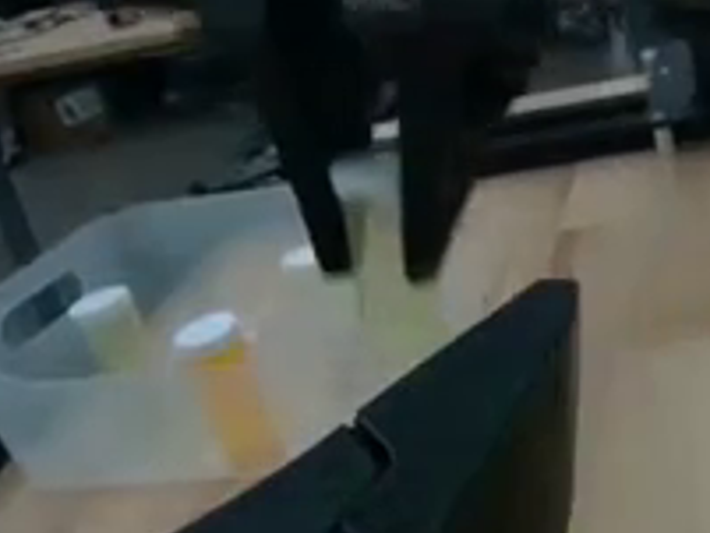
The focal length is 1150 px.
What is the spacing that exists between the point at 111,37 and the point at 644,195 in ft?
7.55

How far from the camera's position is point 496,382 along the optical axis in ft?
0.28

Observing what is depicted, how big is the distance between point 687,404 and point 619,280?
13.6cm

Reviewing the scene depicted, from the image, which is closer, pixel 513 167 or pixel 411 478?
pixel 411 478

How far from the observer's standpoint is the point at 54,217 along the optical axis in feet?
12.01

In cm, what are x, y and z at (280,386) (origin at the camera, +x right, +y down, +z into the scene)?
(-2.8, 5.0, 51.3)

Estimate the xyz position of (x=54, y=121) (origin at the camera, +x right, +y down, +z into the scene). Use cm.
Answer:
(-100.9, -51.8, 436.8)

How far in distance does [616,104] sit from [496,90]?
51.5 centimetres

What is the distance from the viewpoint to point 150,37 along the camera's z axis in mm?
2714

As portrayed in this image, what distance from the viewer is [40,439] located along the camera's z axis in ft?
1.83

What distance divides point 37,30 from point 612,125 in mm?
2756

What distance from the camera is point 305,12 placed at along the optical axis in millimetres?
319

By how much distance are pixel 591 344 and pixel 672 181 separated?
200 mm

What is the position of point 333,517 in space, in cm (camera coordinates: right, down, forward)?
(-0.1, 1.4, 6.8)

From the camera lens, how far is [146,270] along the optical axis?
2.181ft

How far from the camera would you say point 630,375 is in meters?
0.49

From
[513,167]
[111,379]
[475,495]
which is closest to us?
[475,495]

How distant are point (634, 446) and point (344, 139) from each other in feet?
0.61

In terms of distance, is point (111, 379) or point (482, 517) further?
point (111, 379)

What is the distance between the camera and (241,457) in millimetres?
522

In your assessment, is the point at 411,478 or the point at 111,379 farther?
the point at 111,379

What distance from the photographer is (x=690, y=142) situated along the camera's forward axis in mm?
737

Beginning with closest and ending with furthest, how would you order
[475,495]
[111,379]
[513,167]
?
[475,495] → [111,379] → [513,167]
